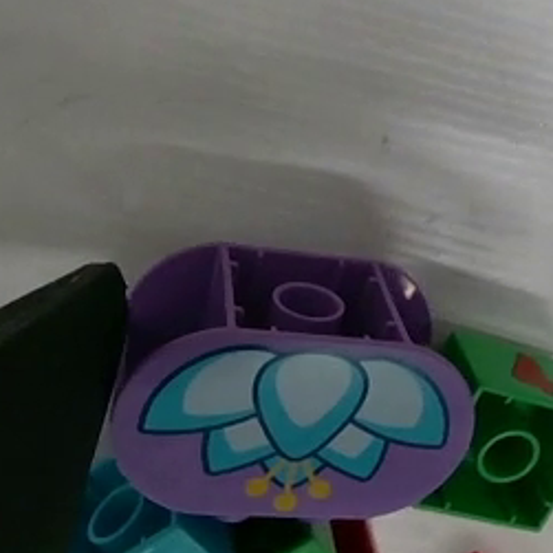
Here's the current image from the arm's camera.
Operator: Exchanging the purple lego located at [285, 391] with the green brick located at [538, 413], does the green brick located at [538, 413] travel toward the image's right or left side?
Robot: left
Operator: To stop the purple lego located at [285, 391] from being pushed sideways into the green brick located at [538, 413], which side of the purple lego located at [285, 391] should a stopper go on, left or right, as the camera sees it?
Robot: right
